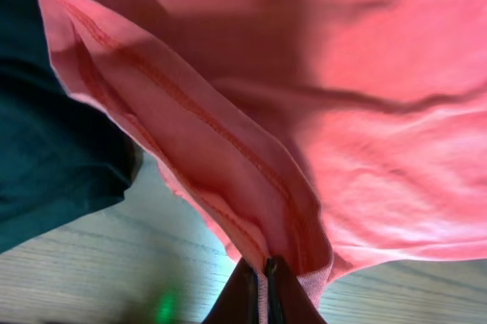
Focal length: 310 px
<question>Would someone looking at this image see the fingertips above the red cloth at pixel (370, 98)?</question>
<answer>No.</answer>
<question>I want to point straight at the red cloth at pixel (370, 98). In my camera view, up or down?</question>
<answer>Up in the wrist-cam view.</answer>
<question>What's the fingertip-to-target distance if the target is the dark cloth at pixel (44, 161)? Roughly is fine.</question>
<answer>About 17 centimeters straight-line.</answer>
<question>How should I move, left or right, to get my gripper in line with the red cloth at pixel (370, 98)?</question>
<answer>Right, no doubt.</answer>
